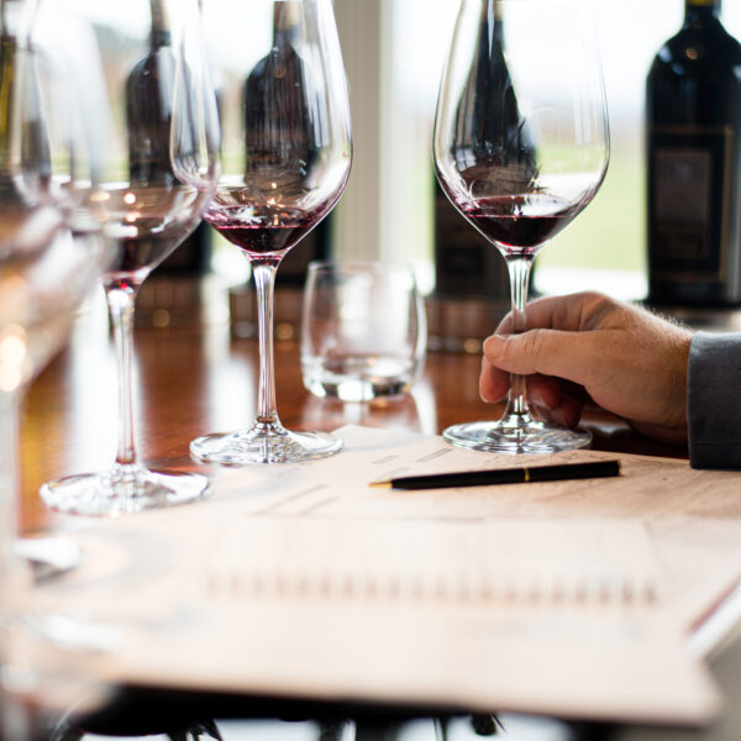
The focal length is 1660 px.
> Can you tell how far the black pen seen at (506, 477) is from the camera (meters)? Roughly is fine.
0.81
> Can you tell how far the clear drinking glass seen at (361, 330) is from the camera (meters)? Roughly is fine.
1.11
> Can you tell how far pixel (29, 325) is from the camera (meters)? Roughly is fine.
0.63
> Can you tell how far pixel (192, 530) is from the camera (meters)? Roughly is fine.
0.74
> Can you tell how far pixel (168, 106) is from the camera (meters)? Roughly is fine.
0.78
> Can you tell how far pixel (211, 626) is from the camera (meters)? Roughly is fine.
0.63
